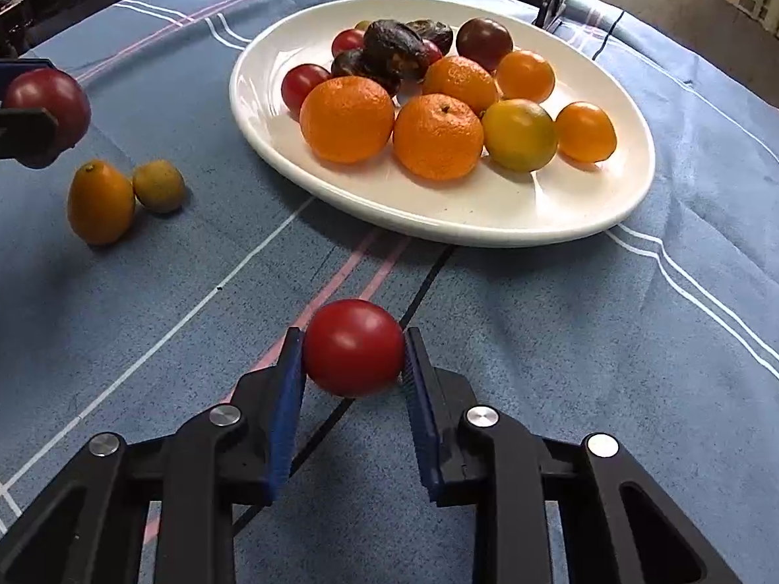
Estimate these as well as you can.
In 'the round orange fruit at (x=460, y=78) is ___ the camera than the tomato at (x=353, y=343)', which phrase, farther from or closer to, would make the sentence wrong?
closer to
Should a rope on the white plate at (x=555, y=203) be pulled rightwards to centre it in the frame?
no
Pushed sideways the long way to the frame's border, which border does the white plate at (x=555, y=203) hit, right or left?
left
